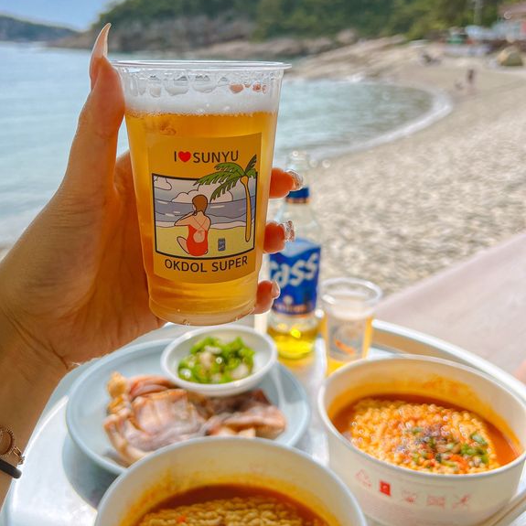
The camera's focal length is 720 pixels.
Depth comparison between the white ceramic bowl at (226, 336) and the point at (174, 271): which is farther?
I'd go with the white ceramic bowl at (226, 336).
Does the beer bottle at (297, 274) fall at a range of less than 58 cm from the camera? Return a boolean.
false
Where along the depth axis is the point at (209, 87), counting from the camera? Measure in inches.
Somewhere near 18.3 in.
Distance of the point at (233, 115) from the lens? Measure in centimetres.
46.9 cm.
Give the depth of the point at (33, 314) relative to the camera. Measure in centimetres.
It's 56.3 cm away.
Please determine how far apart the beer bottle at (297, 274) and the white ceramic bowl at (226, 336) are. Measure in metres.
That's roughly 0.100 m.
